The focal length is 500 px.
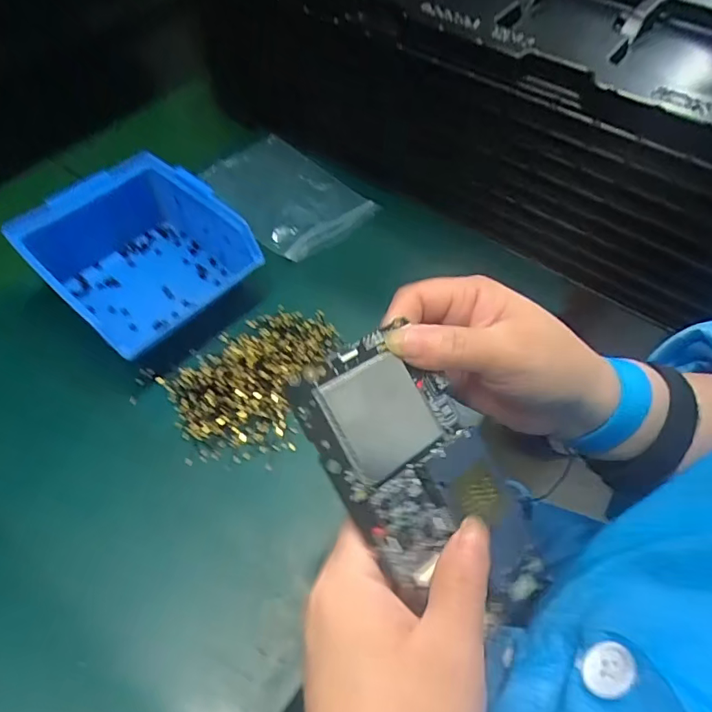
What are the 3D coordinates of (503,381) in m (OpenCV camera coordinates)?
(0.062, 0.011, 0.213)

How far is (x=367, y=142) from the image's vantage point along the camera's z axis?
45.7 centimetres

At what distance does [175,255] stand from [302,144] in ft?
0.614

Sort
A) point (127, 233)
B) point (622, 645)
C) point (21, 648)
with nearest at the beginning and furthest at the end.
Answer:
1. point (622, 645)
2. point (21, 648)
3. point (127, 233)

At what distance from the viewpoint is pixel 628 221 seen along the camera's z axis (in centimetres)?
35.0

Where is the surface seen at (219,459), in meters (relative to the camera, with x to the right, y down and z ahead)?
(-0.087, 0.067, 0.323)

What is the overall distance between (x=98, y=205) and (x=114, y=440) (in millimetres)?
190

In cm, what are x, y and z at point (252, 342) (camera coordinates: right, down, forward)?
(-7.5, -1.0, 36.5)

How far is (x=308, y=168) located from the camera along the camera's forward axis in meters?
0.468

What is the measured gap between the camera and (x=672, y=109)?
298 mm

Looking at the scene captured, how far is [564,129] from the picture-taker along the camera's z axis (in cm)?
33.2

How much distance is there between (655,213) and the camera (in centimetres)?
33.7

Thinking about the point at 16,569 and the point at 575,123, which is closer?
the point at 16,569

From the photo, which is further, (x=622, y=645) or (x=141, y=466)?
(x=141, y=466)

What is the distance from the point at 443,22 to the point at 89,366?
34.1cm

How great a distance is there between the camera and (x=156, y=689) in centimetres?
25.6

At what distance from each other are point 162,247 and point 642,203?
14.31 inches

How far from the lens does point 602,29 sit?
1.645 feet

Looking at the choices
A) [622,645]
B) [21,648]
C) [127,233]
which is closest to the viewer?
[622,645]

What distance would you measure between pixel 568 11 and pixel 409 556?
1.561ft

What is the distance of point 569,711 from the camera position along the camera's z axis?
0.598ft

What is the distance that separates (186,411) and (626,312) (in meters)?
0.338
